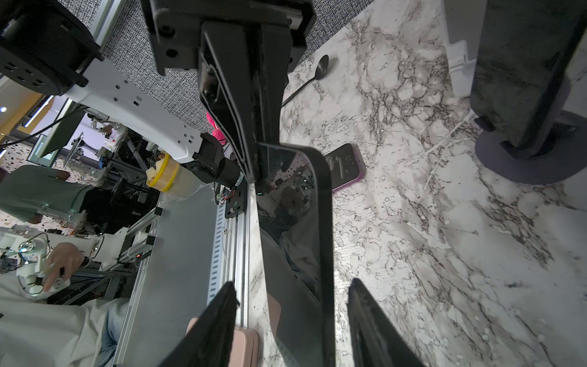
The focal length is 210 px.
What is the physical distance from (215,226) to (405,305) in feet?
1.449

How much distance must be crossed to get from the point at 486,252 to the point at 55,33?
555 mm

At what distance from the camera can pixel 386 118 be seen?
1.131ft

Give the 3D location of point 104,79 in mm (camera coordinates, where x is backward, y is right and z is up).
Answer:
(-290, -280, 145)

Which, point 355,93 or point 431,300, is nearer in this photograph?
point 431,300

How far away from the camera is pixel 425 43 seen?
34.9cm

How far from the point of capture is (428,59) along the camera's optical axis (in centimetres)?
33.6

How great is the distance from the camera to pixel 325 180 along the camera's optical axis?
76mm

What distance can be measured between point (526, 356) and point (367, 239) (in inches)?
6.13

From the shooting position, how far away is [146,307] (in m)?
0.603

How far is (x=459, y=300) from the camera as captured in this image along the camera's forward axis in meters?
0.220

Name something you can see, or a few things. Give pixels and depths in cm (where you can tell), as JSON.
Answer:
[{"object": "black spoon", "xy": [321, 67], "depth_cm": 47.8}, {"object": "round-based phone stand", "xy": [523, 163]}]

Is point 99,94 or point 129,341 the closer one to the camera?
point 99,94

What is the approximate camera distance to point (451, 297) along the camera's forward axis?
224 millimetres

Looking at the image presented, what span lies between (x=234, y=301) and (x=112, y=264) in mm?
1111

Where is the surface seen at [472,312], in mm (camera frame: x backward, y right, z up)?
(-212, 172, -117)

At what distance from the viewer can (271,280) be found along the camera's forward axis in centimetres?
14.2

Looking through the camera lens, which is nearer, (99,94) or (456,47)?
(456,47)
